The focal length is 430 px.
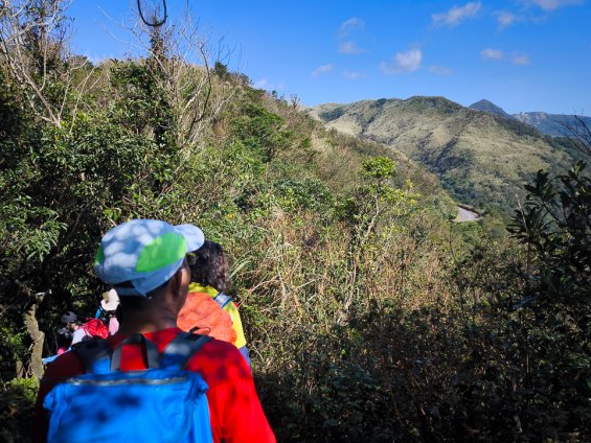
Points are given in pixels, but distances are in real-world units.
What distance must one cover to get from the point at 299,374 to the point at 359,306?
1.49 m

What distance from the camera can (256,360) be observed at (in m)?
5.17

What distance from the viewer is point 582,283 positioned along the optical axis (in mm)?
2590

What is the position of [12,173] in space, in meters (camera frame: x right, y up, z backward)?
(-2.93, 0.49, -4.46)

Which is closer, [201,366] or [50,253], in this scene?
[201,366]

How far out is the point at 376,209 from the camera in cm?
1028

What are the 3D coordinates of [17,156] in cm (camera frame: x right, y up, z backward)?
(-299, 70, -463)

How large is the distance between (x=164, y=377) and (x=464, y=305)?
3.27 meters

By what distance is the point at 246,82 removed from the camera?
86.9 feet

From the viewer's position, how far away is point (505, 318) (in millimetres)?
2900

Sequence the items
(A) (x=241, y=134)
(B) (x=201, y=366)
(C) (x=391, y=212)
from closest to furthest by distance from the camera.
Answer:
(B) (x=201, y=366) → (C) (x=391, y=212) → (A) (x=241, y=134)

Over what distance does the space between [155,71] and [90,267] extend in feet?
11.4

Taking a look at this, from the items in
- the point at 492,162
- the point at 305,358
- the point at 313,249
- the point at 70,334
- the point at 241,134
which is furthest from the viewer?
the point at 492,162

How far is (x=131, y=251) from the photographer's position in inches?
43.0

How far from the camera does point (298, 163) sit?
19075 mm

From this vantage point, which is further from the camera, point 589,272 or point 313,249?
point 313,249

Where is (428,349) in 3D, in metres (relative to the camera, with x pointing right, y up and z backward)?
(0.98, -0.95, -3.14)

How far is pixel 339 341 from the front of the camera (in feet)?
13.8

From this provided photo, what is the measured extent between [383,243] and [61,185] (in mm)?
5412

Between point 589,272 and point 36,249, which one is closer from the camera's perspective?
point 589,272

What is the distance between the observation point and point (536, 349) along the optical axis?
9.01 ft

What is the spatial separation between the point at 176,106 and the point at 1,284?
362 centimetres

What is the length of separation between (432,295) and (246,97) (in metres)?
20.8
